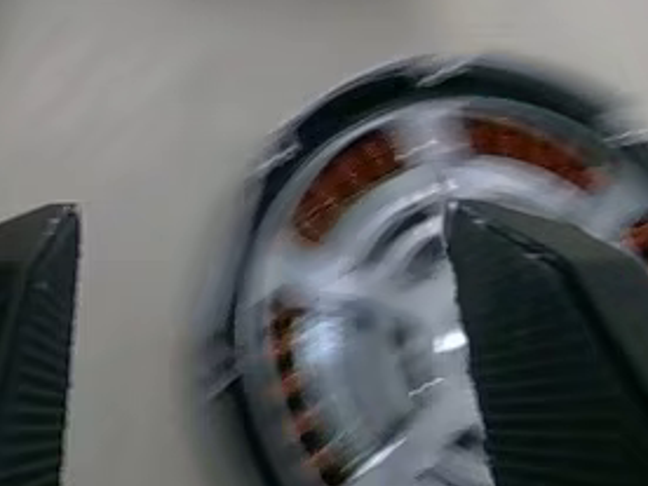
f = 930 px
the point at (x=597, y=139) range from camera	16.2 centimetres.
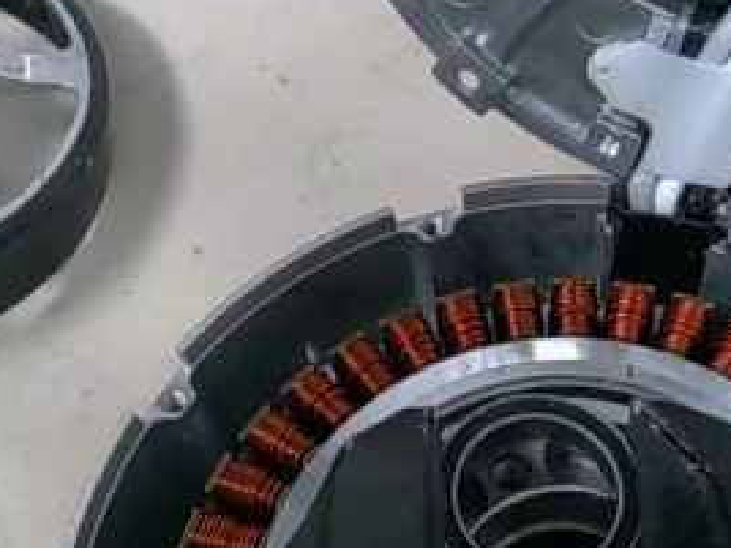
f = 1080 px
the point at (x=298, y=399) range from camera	11.3 centimetres.
